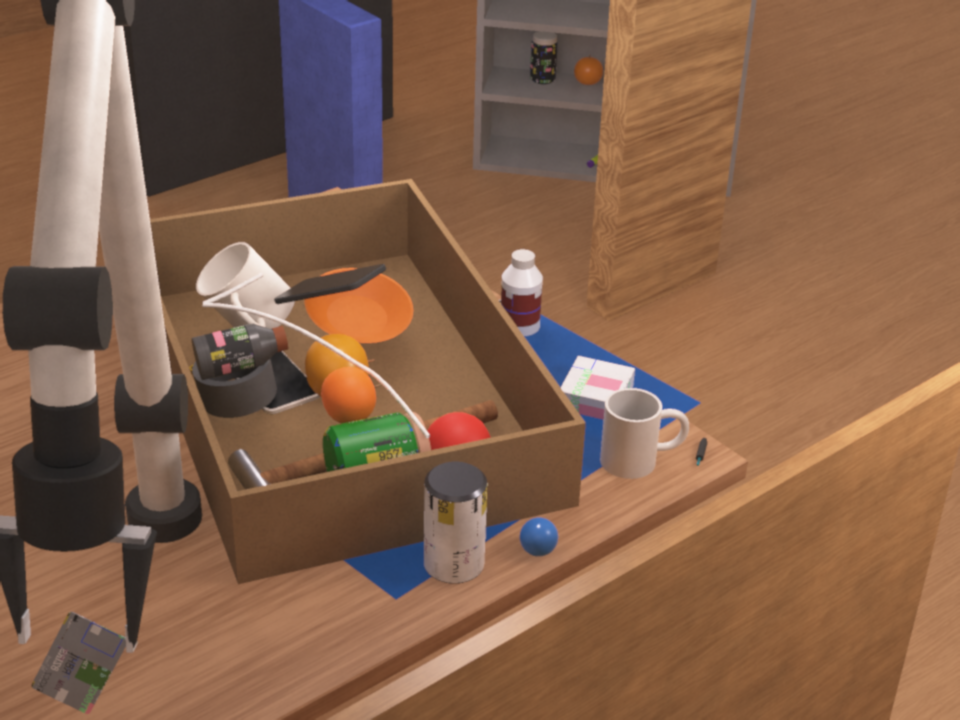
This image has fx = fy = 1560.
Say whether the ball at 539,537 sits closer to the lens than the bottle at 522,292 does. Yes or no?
Yes
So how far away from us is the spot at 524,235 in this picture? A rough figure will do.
About 3.5 m
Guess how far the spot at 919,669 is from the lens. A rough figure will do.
About 2.4 m
